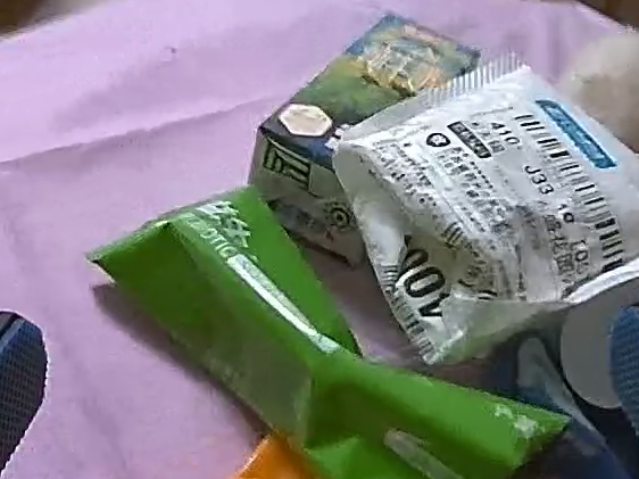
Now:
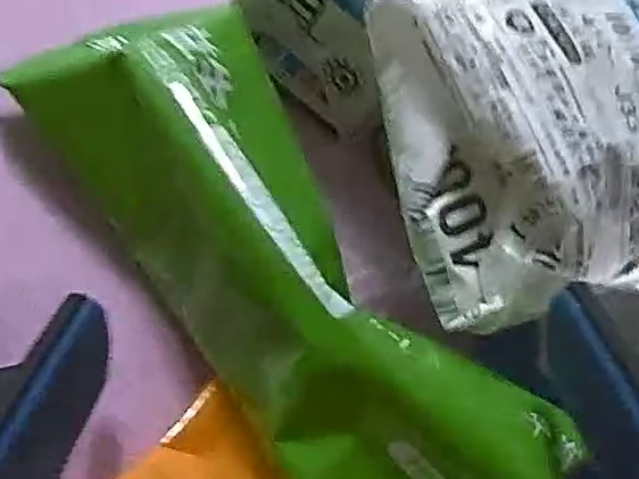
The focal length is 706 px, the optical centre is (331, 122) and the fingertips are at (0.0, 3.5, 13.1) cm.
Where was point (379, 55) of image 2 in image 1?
[348, 190]
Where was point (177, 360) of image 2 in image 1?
[244, 425]
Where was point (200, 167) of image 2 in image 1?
[231, 284]
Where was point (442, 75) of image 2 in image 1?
[385, 189]
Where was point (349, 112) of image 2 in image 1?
[351, 242]
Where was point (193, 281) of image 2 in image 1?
[243, 367]
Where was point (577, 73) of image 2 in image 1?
[486, 163]
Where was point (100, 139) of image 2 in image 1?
[165, 285]
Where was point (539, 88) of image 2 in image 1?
[454, 179]
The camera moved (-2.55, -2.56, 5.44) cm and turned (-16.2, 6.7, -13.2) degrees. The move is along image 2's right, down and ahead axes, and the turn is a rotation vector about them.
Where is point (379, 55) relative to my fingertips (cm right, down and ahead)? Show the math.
Match in image 1: (348, 190)
Lens distortion: small
Without the rotation = (348, 190) rotated by (16.2, -6.7, 13.2) degrees = (272, -18)
Shift in x = 272 - 379 = -107 px
Pixels from centre = 272 - 331 = -59 px
Depth = (focal length * move right - pixels from centre * move ahead) / shift = (706 * (-2.55) - (-59) * 5.44) / (-107) = (-1800.3 - (-320.96)) / (-107) = -1479.34 / (-107) = 13.8 cm
Right of the camera = (x - centre x) * depth / focal length = (379 - 331) * 13.8 / 706 = 0.9 cm
Down from the camera = (y - centre y) * depth / focal length = (55 - 122) * 13.8 / 706 = -1.3 cm
From the fingertips = (right, down, depth) - fingertips = (0.9, -1.3, 13.8) - (0.0, 3.5, 13.1) = (0.9, -4.8, 0.7) cm
Between the fingers? no
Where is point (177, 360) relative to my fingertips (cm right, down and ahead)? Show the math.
Match in image 1: (244, 425)
Lens distortion: too large to triangulate
Estimated depth ~ 13.3 cm
Right of the camera ~ -3.1 cm
Down from the camera ~ 4.8 cm
From the fingertips = (right, down, depth) - fingertips = (-3.1, 4.8, 13.3) - (0.0, 3.5, 13.1) = (-3.1, 1.3, 0.2) cm
Between the fingers? maybe
